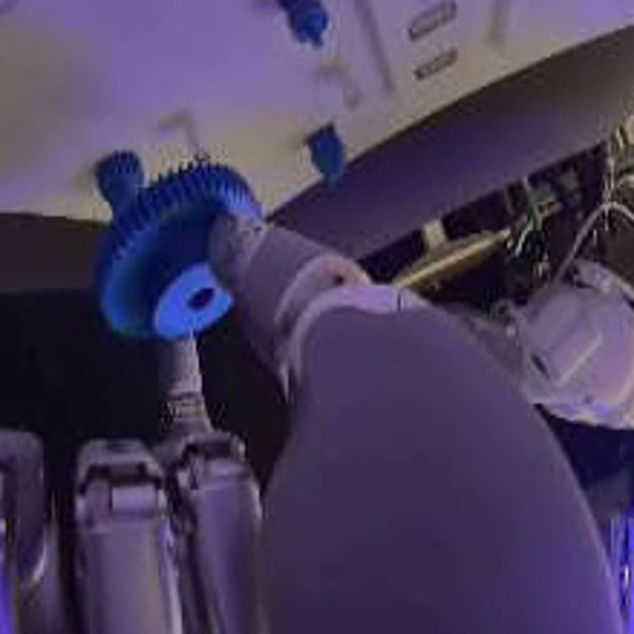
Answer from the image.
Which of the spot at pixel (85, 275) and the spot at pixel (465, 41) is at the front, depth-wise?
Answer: Pretty sure it's the spot at pixel (465, 41).
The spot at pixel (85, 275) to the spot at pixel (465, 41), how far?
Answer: approx 27.9 cm
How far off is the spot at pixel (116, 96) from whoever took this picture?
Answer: The depth is 13.2 cm.
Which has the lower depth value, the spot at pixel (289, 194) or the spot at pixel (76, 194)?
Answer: The spot at pixel (76, 194) sits closer.
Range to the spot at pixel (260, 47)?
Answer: I'd estimate 15.0 cm.
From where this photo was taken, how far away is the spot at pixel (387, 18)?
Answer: Roughly 15.3 cm from the viewpoint.
